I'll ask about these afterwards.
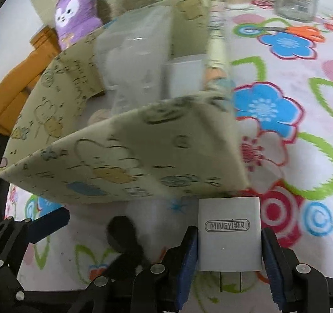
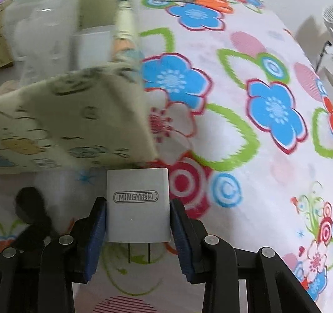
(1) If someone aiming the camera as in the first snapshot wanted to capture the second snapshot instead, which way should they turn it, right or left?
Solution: right
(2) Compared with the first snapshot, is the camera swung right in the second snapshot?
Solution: yes
